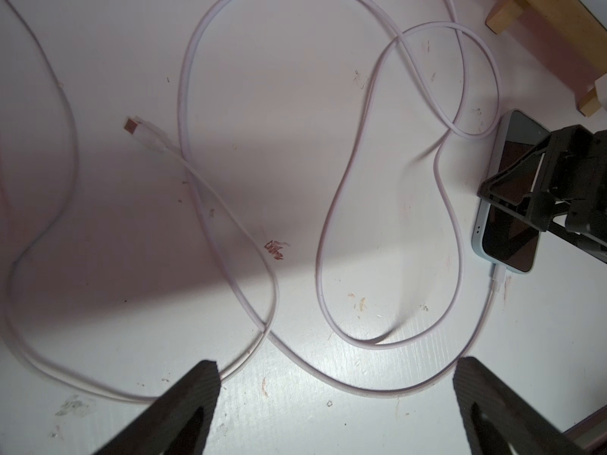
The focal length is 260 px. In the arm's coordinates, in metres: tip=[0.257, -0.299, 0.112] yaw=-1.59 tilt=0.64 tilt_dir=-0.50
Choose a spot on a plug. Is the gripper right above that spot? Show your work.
Plug: pixel (494, 276)
Spot straight below the gripper: (293, 309)
Offset right in the image ≈ 0.201 m
Offset up in the image ≈ 0.015 m
Image right, in the arm's axes = (cos(yaw), sin(yaw)) = (cos(-1.59), sin(-1.59)) = (-0.019, -1.000)
Image up, in the arm's axes = (-sin(yaw), cos(yaw)) = (1.000, -0.019)
Move = offset right * image right + offset up * image up = 0.201 * (-0.019, -1.000) + 0.015 * (1.000, -0.019) = (0.011, -0.201) m
Target = tip + move = (0.257, -0.299) + (0.011, -0.201) = (0.268, -0.500) m
Distance to move = sqrt(0.011^2 + (-0.201)^2) = 0.201 m
Lined up (within 0.02 m)? 0.201 >= 0.02, so no
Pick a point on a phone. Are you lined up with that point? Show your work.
Phone: pixel (504, 243)
Spot straight below the gripper: (293, 309)
Offset right in the image ≈ 0.203 m
Offset up in the image ≈ 0.045 m
Image right, in the arm's axes = (cos(yaw), sin(yaw)) = (cos(-1.59), sin(-1.59)) = (-0.019, -1.000)
Image up, in the arm's axes = (-sin(yaw), cos(yaw)) = (1.000, -0.019)
Move = offset right * image right + offset up * image up = 0.203 * (-0.019, -1.000) + 0.045 * (1.000, -0.019) = (0.041, -0.204) m
Target = tip + move = (0.257, -0.299) + (0.041, -0.204) = (0.298, -0.503) m
Distance to move = sqrt(0.041^2 + (-0.204)^2) = 0.208 m
Lined up (within 0.02 m)? 0.208 >= 0.02, so no
